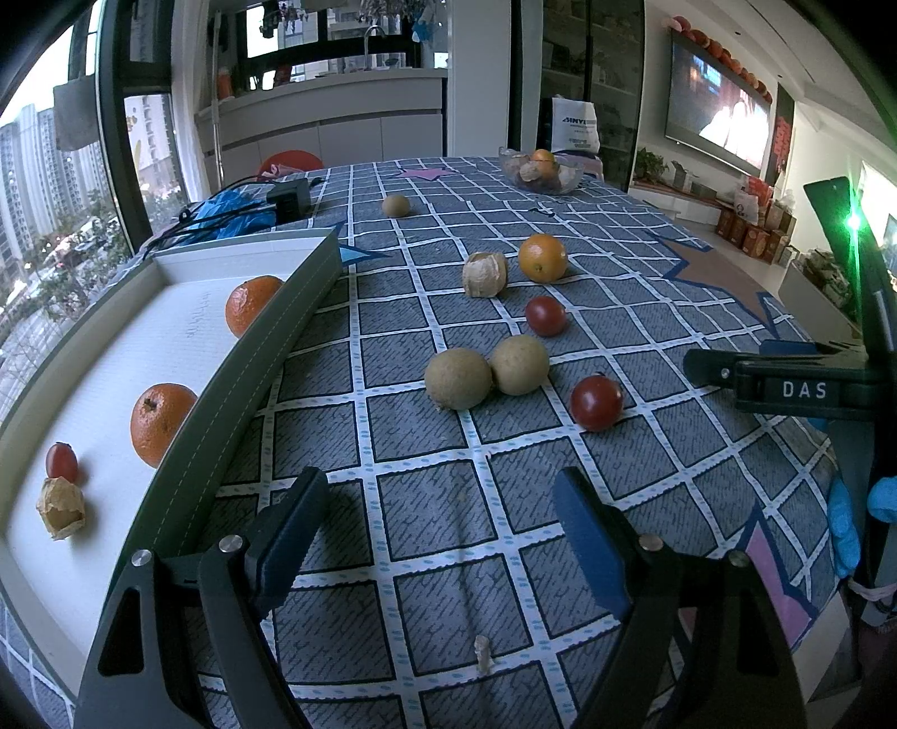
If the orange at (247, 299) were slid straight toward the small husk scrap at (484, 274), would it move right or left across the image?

right

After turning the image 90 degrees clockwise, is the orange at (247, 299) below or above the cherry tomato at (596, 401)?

above

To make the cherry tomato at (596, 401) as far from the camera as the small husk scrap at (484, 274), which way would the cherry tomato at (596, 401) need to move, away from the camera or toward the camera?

away from the camera

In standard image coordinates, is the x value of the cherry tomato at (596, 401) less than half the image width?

no

